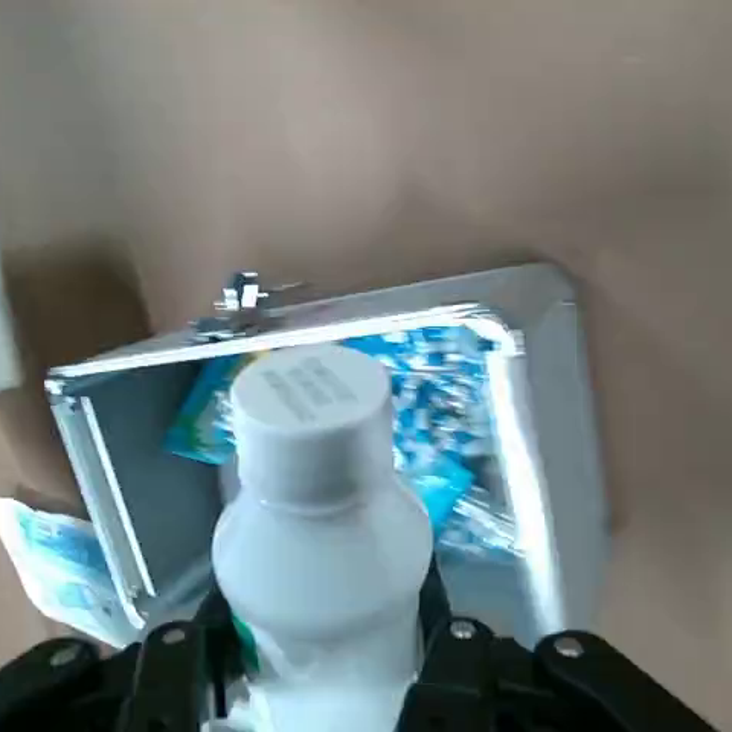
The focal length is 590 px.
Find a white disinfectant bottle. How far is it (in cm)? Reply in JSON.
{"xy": [322, 519], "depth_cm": 10.4}
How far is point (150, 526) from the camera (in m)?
0.348
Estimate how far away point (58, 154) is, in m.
0.426
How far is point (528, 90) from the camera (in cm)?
27.3
